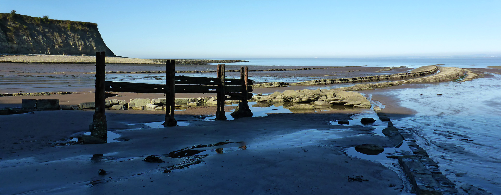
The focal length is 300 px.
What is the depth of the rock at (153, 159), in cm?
543.4
